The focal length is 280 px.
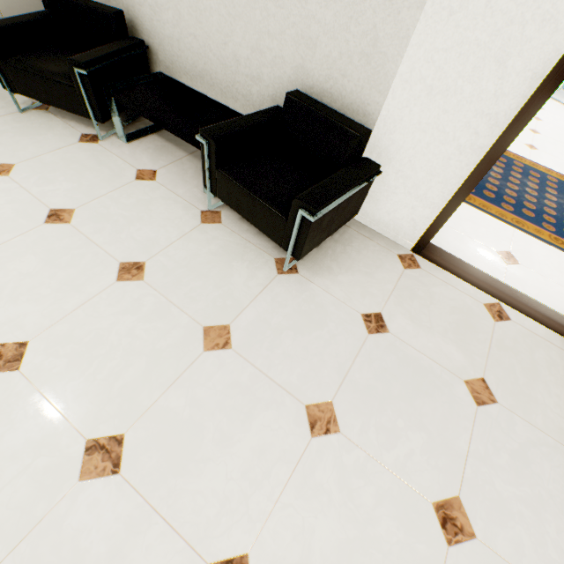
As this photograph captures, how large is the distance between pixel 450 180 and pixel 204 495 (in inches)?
92.5

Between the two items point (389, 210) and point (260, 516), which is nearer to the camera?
point (260, 516)

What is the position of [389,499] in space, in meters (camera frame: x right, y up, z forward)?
(0.52, -1.05, 1.36)

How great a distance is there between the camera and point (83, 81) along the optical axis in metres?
2.26

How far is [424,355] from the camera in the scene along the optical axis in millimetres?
1860

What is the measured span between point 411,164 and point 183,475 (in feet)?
7.66

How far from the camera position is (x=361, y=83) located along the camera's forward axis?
1897 millimetres

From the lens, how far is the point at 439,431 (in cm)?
159

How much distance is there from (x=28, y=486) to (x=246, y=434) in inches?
36.2

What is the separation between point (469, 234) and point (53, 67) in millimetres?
4002

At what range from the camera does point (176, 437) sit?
1.37 meters

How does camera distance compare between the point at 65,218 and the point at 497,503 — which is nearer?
the point at 497,503

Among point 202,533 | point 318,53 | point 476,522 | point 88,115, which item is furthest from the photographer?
point 88,115

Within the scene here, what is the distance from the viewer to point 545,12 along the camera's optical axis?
1.31 m

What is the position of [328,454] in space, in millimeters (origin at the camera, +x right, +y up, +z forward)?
(235, -876, 1434)

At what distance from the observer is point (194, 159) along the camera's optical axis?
8.89 feet

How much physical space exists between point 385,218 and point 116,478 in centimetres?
244

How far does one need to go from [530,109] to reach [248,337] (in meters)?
2.00

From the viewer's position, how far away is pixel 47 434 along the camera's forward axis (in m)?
1.29

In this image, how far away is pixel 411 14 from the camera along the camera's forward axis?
1.56 metres

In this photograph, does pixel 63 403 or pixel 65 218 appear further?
pixel 65 218

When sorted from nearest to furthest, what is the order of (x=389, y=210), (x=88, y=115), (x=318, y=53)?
(x=318, y=53), (x=389, y=210), (x=88, y=115)

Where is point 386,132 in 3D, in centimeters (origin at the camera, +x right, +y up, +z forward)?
(74, 106, 200)
